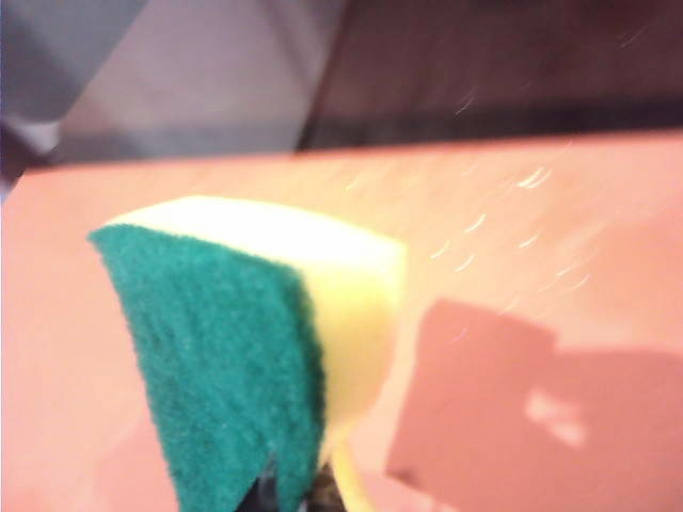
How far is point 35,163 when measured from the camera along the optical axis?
59.7 cm

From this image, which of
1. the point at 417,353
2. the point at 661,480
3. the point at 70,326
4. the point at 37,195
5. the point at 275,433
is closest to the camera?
the point at 275,433

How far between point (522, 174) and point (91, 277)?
0.384 m

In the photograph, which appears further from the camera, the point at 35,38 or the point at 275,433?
the point at 35,38

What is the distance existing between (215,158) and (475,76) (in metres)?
0.267

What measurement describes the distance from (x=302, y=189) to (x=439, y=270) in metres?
0.151

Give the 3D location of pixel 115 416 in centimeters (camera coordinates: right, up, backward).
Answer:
(-16.9, -11.8, -35.5)

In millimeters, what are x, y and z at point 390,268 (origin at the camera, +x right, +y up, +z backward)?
(31, -10, -354)

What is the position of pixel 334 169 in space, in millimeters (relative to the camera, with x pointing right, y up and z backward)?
(-12, 76, -431)

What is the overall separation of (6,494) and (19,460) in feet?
0.078

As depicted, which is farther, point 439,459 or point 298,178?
point 298,178

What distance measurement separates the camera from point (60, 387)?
38.5 centimetres

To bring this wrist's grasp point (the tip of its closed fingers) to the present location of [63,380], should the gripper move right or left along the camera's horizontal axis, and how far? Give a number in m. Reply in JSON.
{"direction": "left", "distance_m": 0.217}

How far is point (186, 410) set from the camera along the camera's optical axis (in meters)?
0.111

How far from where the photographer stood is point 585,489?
24.7cm

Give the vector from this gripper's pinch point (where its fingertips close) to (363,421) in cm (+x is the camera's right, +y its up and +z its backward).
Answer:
(1.9, -6.6, -20.4)

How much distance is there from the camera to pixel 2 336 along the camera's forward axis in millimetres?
437

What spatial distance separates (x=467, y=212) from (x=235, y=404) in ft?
0.961

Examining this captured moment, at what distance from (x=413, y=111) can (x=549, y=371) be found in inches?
10.52

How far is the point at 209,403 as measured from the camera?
4.15 inches

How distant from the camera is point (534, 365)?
28.8cm

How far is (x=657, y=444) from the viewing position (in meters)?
0.248

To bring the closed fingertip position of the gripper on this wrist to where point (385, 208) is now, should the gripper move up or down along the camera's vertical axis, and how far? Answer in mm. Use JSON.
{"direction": "up", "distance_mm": 74}

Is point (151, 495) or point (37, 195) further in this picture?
point (37, 195)

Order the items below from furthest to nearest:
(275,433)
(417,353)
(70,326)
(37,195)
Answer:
(37,195), (70,326), (417,353), (275,433)

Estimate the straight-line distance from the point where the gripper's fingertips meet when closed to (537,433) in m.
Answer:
0.215

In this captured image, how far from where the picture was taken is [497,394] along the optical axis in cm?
28.6
